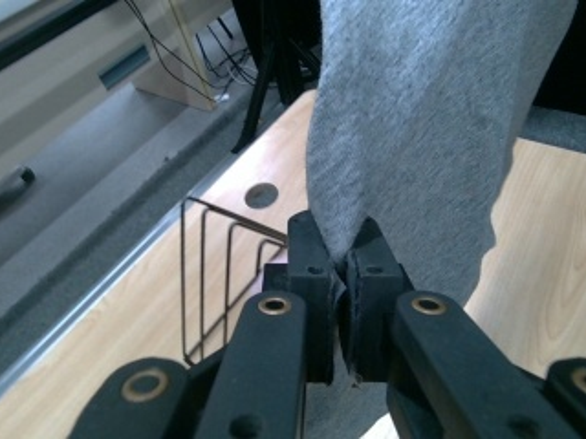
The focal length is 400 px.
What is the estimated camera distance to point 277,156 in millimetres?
609

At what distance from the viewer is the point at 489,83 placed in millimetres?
126

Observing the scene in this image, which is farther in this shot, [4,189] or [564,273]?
[4,189]

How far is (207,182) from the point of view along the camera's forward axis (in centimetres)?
146.6

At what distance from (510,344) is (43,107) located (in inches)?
54.20

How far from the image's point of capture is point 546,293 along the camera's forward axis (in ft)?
1.316

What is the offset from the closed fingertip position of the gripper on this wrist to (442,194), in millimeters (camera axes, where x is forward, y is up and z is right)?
(32, 15, 45)

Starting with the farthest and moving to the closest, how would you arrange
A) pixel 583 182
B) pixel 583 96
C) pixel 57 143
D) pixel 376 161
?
1. pixel 57 143
2. pixel 583 96
3. pixel 583 182
4. pixel 376 161

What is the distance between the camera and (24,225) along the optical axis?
1.504 metres

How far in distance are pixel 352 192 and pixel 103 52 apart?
4.822 ft

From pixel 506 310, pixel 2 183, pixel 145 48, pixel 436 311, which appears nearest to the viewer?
pixel 436 311

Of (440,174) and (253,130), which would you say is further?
(253,130)

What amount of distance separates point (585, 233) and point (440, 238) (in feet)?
1.239

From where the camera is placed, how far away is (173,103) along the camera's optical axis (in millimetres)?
1841

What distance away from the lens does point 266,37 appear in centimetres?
142.1

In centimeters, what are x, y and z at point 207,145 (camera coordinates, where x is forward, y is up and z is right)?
(160.3, 30.1, -34.6)

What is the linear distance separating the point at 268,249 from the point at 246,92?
1.435 meters

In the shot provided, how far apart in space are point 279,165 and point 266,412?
0.557 meters

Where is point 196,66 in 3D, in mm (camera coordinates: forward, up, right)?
(1608, 626, -393)

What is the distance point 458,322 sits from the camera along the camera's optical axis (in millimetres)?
66

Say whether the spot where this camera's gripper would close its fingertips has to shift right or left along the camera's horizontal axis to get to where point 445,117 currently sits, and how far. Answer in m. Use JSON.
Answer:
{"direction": "right", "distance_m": 0.037}

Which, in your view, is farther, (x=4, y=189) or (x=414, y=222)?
(x=4, y=189)

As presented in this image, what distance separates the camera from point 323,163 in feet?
0.295

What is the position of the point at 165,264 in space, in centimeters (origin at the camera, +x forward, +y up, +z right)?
(51.9, -5.9, -16.8)

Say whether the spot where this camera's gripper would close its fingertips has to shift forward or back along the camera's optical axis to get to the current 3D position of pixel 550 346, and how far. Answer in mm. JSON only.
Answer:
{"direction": "forward", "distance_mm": 258}

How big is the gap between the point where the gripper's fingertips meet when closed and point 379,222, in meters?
0.018

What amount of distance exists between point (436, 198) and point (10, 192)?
77.20 inches
